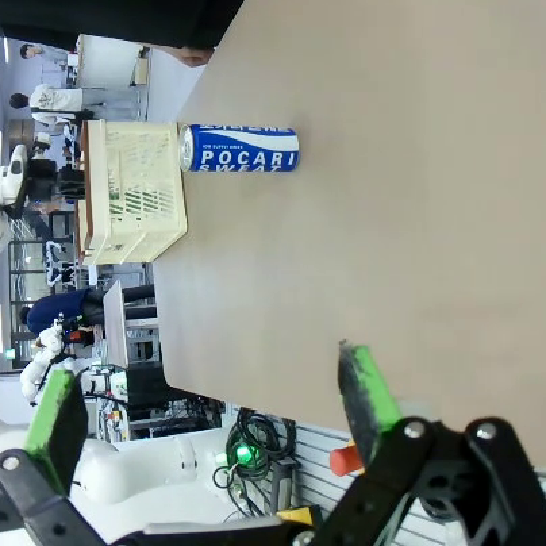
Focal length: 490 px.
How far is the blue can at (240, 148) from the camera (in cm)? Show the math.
Physical size ≈ 4.8 cm
Edge pixels: (240, 127), (240, 172)
Size in pixels = 172 − 127 = 45 px
Distance from the camera = focal length × physical size / size in pixels = 490 × 4.8 / 45 = 52.3 cm
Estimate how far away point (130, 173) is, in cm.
95.4
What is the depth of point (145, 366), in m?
3.18
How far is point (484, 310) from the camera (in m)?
0.32
